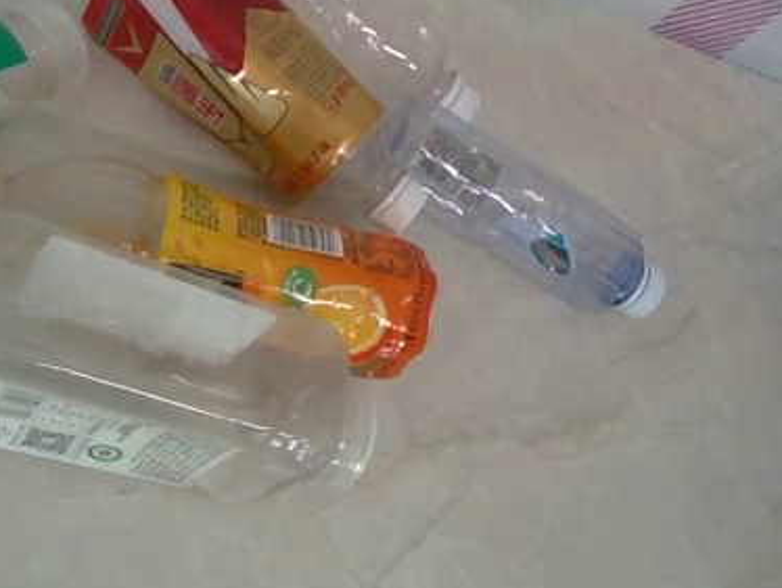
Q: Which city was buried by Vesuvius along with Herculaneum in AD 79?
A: Pompeii
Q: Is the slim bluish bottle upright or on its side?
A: The slim bluish bottle is lying on its side.
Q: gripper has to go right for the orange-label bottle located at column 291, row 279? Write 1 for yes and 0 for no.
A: 0
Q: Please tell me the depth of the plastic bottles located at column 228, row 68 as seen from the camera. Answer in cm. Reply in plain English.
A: The scene depth at the plastic bottles located at column 228, row 68 is 36.5 cm.
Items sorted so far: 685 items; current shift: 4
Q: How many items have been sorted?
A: 685 items
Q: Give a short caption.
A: Several clear plastic bottles and colourful drink packaging lie on a pale marbled surface.
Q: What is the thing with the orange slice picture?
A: It is a drink bottle with a yellow and orange label.
